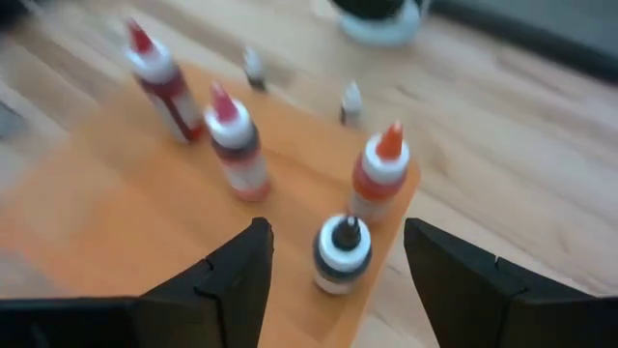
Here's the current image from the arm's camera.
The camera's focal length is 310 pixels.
### Considering only straight-line distance, is the black-tipped bottle seen at <342, 243> within 4.2 centimeters of the gripper's fingertips? Answer yes or no.
no

### On the screen, which way vertically is the red-topped food coloring bottle seen at <380, 167> from the black-tipped bottle seen at <342, 243>? Up or down?
up

### Which way — right or left — should the gripper move to line up with the red-topped food coloring bottle seen at <380, 167>?
right

